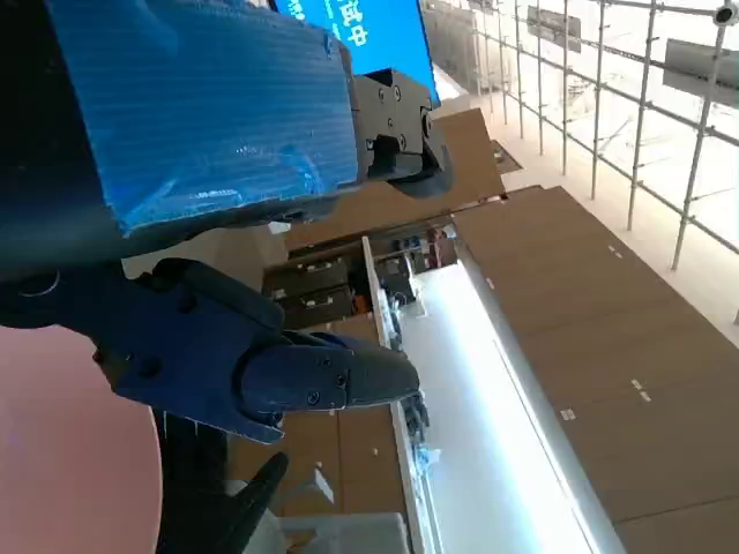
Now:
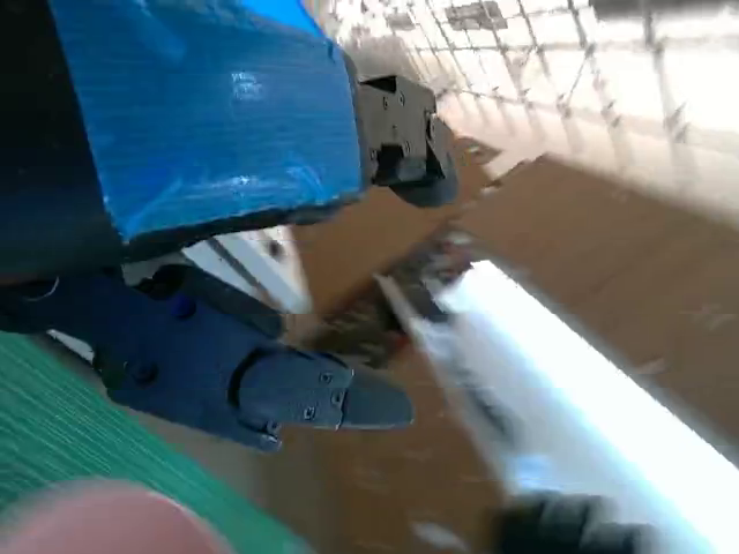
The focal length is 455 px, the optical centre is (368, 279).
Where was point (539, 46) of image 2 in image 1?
[600, 84]
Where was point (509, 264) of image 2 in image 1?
[487, 275]
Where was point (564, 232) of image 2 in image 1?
[548, 265]
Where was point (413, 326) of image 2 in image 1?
[379, 296]
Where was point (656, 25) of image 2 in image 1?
[711, 112]
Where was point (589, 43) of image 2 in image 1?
[646, 100]
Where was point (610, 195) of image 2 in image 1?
[603, 249]
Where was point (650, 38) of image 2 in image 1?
[702, 122]
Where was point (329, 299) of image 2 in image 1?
[307, 240]
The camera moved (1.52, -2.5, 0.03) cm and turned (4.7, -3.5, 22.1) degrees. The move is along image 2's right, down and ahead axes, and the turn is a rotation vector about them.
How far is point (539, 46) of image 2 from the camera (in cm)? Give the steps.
In image 1: (600, 84)
Lens distortion: small
Corrected for the turn = (600, 84) rotated by (-4.7, 3.5, -22.1) degrees = (542, 45)
Parallax in x = 542 - 539 = 3 px, too small to triangulate
Estimated depth: about 392.2 cm
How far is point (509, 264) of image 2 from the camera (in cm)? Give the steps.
In image 1: (487, 275)
Lens distortion: small
Corrected for the turn = (487, 275) rotated by (-4.7, 3.5, -22.1) degrees = (513, 261)
Parallax in x = 513 - 509 = 4 px, too small to triangulate
Estimated depth: about 287.6 cm
